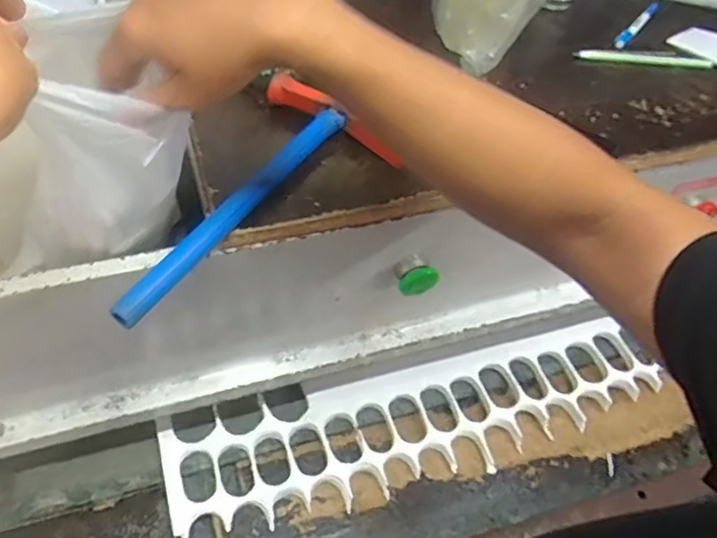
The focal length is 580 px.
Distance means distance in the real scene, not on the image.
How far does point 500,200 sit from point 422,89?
0.089 metres

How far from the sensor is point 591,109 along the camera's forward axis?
0.591 meters

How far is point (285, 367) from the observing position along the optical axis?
24.37 inches

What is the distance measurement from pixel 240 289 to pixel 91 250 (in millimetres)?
288

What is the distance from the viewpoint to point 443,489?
0.678 meters

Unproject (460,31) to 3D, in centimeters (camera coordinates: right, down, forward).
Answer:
(10.3, -24.4, 59.6)

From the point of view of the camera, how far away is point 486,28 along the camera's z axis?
22.86 inches

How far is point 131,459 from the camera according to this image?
634mm

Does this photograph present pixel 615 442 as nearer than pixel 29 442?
No

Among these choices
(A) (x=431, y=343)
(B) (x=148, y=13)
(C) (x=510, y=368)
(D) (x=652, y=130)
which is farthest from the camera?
(C) (x=510, y=368)

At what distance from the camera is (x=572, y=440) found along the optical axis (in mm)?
731

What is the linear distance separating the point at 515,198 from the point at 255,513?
0.443 m

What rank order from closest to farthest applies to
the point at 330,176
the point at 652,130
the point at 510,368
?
the point at 330,176 < the point at 652,130 < the point at 510,368

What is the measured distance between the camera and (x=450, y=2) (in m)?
0.600

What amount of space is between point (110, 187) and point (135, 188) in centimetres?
1.9

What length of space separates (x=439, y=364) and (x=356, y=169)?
1.024 feet

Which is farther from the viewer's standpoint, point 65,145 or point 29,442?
point 29,442

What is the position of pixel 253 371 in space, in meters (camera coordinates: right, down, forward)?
(-0.111, 0.104, 0.609)

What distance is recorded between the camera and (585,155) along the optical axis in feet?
1.214

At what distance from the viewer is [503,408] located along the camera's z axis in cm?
72.3

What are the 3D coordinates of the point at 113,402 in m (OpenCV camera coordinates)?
(-0.245, 0.133, 0.568)

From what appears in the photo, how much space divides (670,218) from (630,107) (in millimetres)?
278

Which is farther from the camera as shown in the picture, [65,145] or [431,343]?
[431,343]
